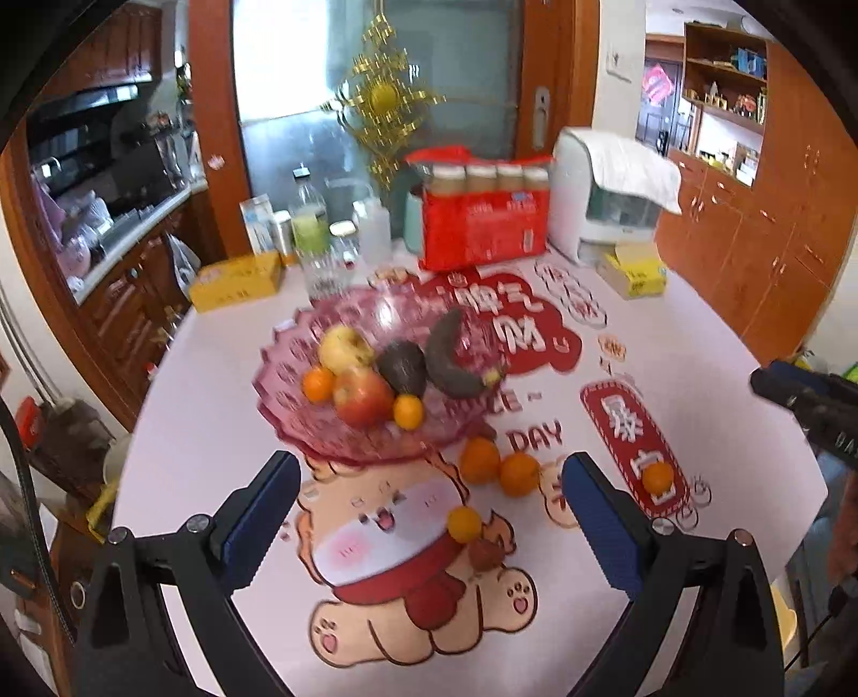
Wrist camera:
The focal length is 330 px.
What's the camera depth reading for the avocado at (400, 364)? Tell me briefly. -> Close to 36.7 cm.
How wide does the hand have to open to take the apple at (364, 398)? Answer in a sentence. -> I'd put it at 6.0 cm.
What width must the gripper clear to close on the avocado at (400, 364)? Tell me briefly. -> Best guess: 5.8 cm.
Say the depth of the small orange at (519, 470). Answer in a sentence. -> I'd say 29.1 cm.
